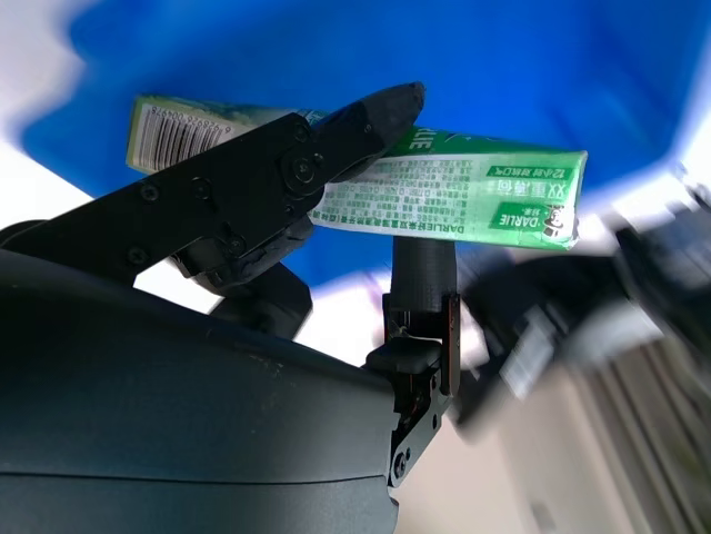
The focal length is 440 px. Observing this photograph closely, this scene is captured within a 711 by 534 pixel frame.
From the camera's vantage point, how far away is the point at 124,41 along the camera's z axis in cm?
20.0

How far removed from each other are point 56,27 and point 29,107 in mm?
48

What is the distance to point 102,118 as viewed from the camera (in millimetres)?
229

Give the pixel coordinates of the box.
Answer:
(366, 188)

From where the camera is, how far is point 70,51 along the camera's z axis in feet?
0.650

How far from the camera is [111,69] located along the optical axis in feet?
0.686

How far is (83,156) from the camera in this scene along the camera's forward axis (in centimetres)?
24.5

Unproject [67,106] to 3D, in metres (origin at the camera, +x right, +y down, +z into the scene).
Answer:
(-0.151, -0.082, 0.219)

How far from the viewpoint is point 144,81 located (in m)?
0.217

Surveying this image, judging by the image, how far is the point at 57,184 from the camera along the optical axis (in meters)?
0.257

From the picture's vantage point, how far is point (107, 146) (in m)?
0.242

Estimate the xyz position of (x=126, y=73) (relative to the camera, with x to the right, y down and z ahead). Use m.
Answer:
(-0.117, -0.095, 0.212)
